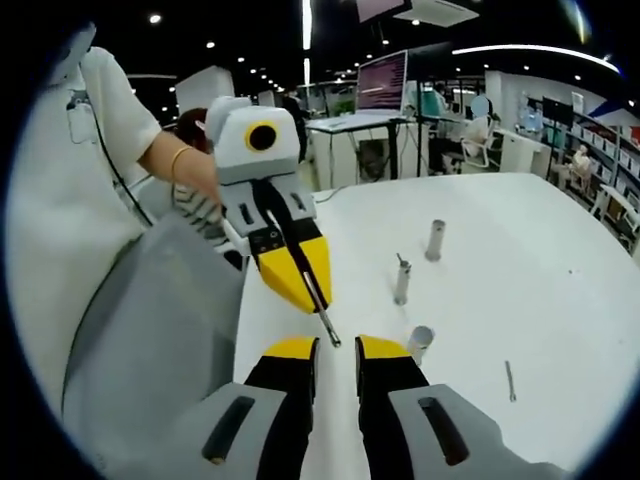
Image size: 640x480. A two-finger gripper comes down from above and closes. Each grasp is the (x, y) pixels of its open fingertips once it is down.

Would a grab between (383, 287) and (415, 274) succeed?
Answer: Yes

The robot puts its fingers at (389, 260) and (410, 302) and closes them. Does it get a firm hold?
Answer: Yes

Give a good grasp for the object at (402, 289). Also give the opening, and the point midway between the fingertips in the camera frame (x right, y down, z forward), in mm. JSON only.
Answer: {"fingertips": [[386, 291], [414, 274]], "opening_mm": 46, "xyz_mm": [83, 46, 237]}

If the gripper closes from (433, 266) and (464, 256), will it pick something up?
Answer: No

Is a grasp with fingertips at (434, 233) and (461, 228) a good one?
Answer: No

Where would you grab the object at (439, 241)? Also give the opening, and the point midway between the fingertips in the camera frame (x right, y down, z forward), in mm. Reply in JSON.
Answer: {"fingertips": [[423, 236], [449, 242]], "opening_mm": 42, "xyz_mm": [157, -6, 288]}

